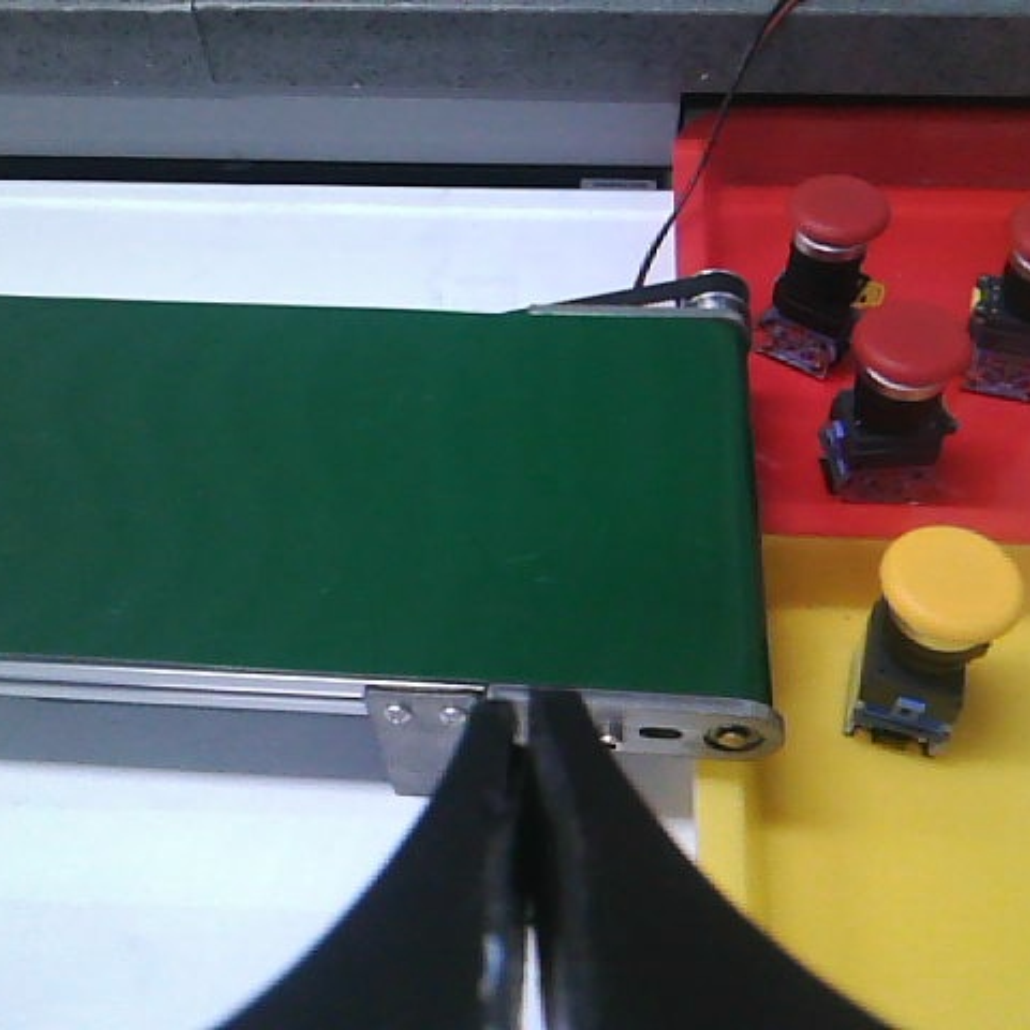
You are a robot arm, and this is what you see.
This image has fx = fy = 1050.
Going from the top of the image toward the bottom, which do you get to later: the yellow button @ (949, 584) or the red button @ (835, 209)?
the yellow button
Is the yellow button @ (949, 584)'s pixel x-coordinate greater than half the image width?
yes
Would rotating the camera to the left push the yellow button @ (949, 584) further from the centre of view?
yes
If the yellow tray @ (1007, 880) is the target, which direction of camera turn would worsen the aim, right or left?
left
